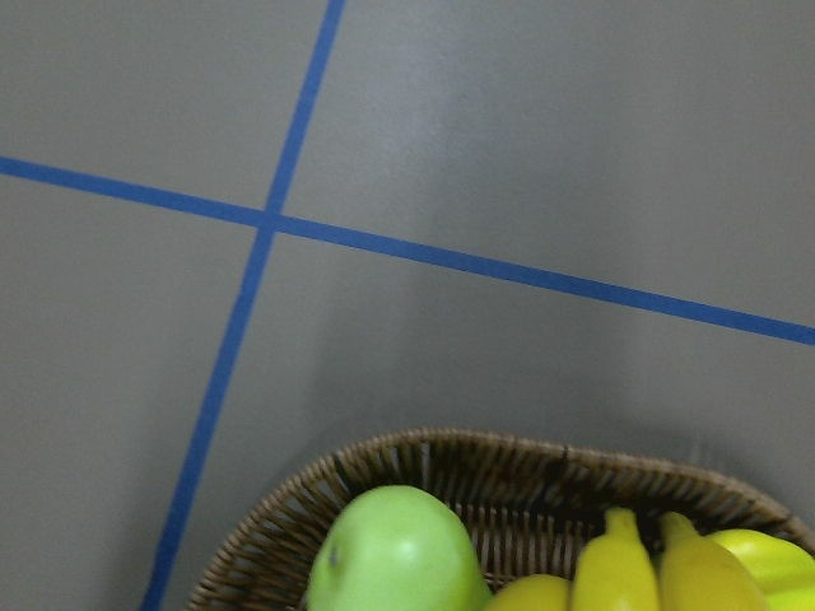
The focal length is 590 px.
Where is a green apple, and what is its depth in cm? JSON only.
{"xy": [397, 553], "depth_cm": 22.8}
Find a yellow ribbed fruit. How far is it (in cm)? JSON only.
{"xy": [615, 578], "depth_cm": 21.7}
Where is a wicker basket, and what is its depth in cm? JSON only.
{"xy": [530, 499], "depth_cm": 28.2}
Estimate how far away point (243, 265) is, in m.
0.322
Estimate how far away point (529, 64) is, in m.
0.359
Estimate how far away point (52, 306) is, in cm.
31.2
